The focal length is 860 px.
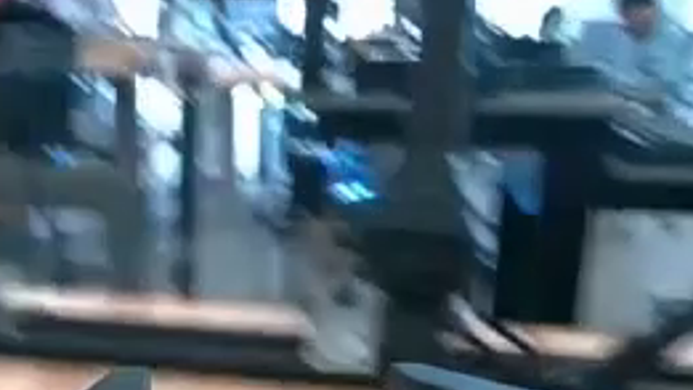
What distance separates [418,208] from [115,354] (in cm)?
27.0

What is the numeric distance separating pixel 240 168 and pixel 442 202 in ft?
8.836

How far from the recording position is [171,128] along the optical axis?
2.613m

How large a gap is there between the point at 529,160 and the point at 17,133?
1029 mm

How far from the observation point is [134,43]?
2.097 metres

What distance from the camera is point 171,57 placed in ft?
7.505

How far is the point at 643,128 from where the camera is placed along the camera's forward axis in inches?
49.84

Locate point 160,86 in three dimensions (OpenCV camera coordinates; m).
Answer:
(-0.519, -0.302, 2.366)

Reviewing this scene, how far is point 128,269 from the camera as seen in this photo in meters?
2.264

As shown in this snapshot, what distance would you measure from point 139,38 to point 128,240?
0.527 m

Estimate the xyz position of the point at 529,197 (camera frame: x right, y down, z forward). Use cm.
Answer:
(24.7, 0.6, 125.1)

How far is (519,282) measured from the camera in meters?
1.293

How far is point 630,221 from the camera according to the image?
122.6 cm

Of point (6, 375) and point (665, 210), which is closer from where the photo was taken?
point (6, 375)

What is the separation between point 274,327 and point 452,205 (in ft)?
0.671

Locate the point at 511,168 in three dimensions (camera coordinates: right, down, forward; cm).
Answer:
(22.9, -3.6, 129.2)

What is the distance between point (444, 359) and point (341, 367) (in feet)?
0.271

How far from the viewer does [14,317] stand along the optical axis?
0.737 m

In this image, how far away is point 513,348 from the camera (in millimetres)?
720

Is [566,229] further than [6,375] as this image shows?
Yes
